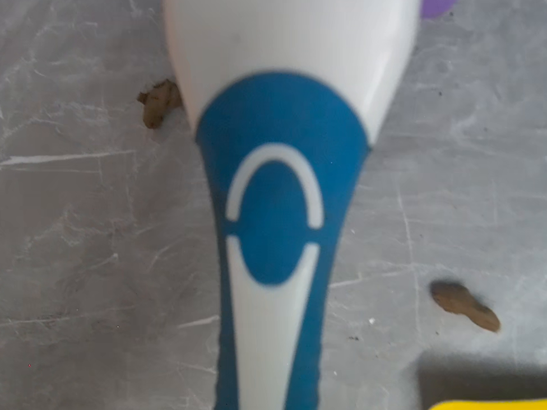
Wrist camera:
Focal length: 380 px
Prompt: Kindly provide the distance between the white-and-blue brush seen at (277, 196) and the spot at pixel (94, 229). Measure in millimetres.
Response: 250 millimetres.

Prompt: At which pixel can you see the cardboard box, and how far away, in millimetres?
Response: The camera can't see the cardboard box from here.

